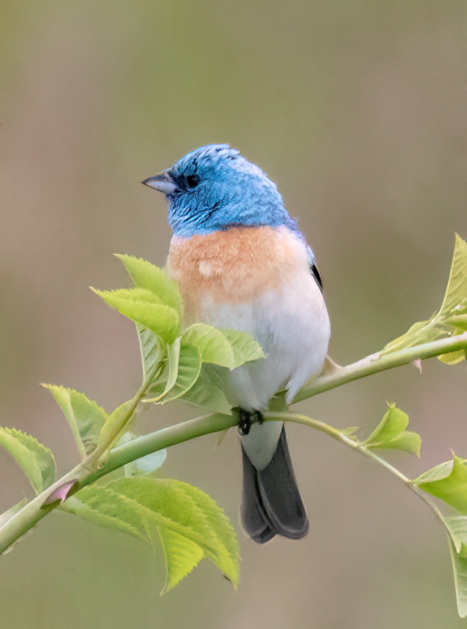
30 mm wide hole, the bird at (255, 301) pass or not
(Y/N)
N
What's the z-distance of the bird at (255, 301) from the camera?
424 mm
